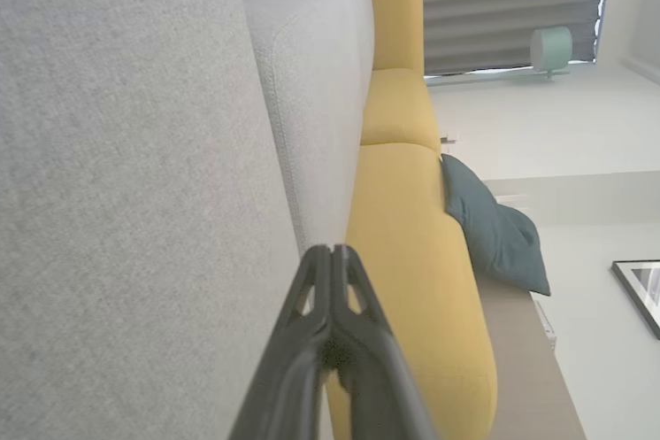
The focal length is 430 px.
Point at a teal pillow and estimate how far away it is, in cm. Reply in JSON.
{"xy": [502, 240], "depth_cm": 138.6}
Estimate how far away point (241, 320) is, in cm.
29.9
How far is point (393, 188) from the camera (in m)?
1.400
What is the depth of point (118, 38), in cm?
19.0
